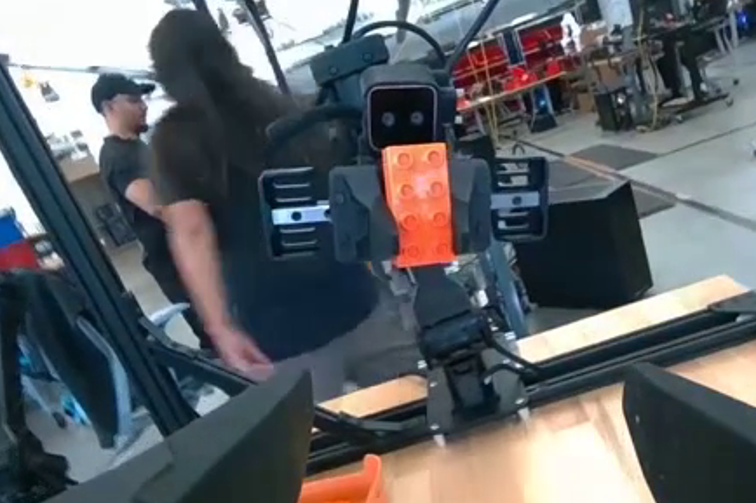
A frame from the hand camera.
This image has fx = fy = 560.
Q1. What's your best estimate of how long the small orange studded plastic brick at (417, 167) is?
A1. Approximately 6.9 centimeters

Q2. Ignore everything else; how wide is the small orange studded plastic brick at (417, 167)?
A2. Approximately 3.4 centimeters

